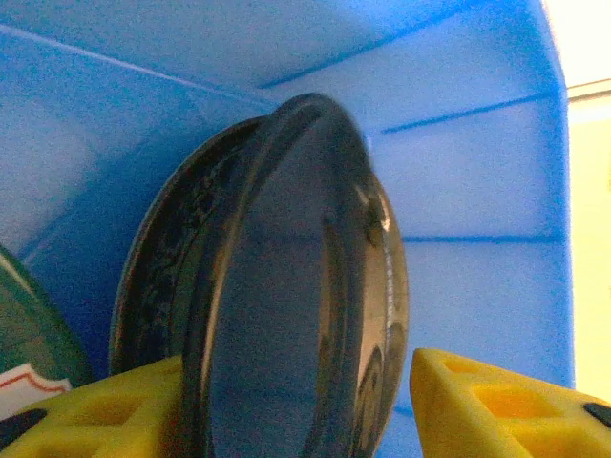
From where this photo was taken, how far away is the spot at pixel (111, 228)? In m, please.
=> Close to 0.098 m.
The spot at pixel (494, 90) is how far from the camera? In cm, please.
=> 14.7 cm from the camera.
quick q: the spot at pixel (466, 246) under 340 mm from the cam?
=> Yes.
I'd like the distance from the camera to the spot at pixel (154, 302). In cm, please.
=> About 9.5 cm from the camera.
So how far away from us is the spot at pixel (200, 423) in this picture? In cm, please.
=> Somewhere near 6.6 cm.
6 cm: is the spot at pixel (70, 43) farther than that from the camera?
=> Yes.
